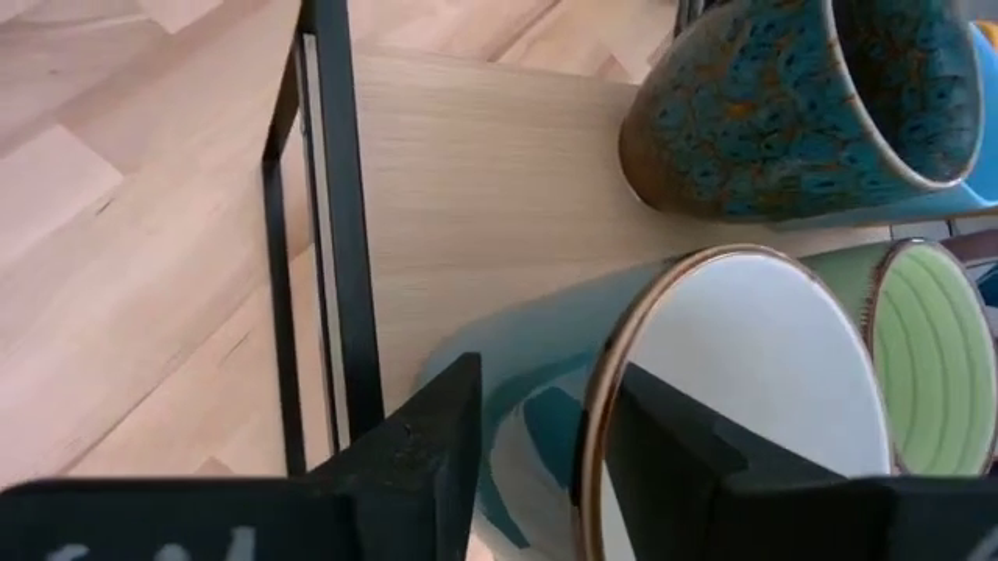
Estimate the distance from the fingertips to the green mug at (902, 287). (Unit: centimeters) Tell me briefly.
Around 16.2 centimeters to the green mug at (902, 287).
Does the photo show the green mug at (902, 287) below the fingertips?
No.
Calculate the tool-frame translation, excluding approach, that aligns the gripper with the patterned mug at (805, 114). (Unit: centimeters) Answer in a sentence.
Correction is 9.1 centimeters to the right and 5.0 centimeters up.
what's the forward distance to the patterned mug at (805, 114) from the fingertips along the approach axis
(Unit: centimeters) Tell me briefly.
Approximately 7.7 centimeters.
